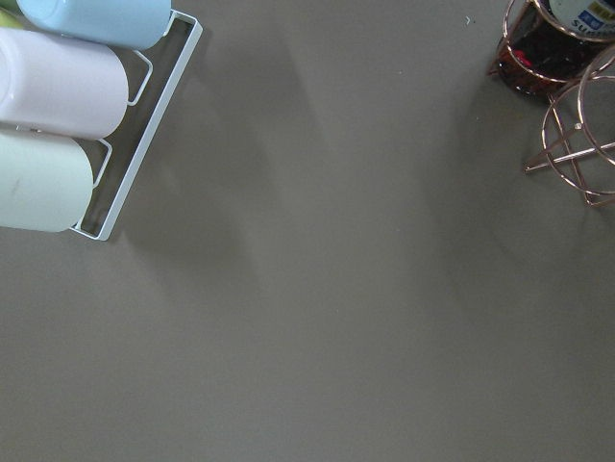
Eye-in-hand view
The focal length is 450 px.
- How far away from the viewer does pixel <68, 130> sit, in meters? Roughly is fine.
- The camera is 0.32 m from pixel <68, 130>.
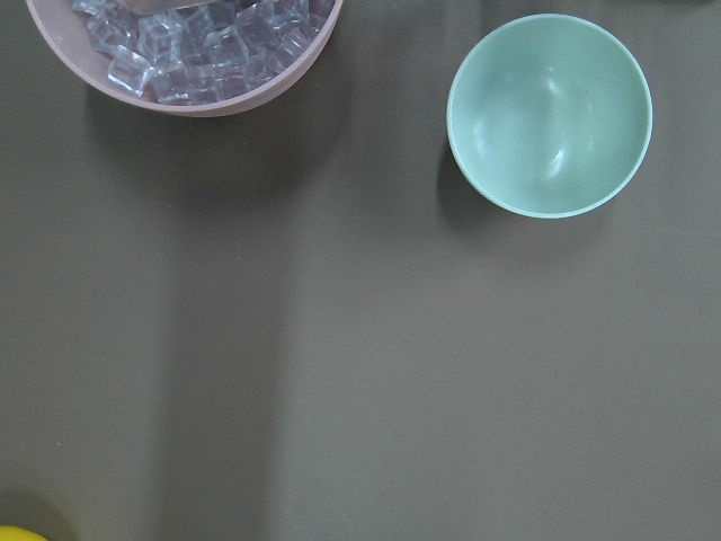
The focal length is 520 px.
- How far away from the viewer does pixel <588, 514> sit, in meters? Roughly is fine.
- The camera is 0.40 m from pixel <588, 514>.
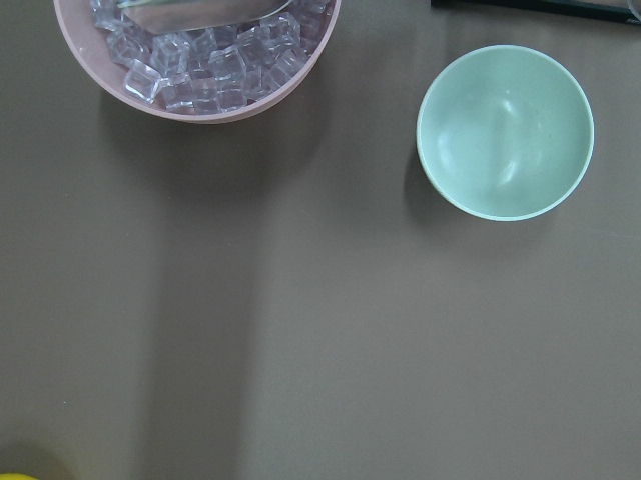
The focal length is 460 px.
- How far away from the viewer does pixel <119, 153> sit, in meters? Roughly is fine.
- The camera is 0.41 m from pixel <119, 153>.
